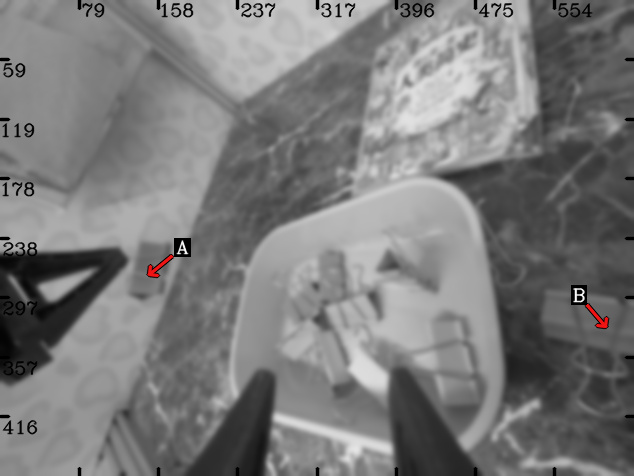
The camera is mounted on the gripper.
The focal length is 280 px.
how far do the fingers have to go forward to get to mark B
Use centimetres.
about 5.1 cm

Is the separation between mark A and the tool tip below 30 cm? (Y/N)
Y

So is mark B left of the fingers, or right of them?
right

